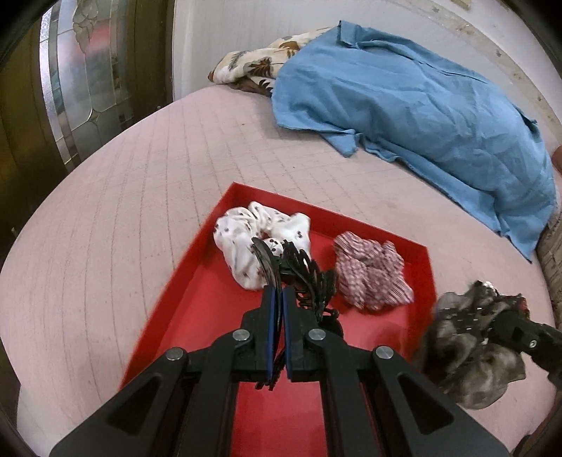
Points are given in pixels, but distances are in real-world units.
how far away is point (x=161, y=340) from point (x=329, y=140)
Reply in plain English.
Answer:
approx 41.3 cm
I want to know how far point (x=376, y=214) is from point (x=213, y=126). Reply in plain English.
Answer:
About 33.8 cm apart.
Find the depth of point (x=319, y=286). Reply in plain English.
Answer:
Around 13.2 cm.
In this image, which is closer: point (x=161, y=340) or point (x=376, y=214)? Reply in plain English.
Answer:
Looks like point (x=161, y=340).
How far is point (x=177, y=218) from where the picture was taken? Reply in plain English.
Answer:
About 22.2 cm.
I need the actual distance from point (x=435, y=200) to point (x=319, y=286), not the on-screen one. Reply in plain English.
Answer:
Looks like 39.1 cm.
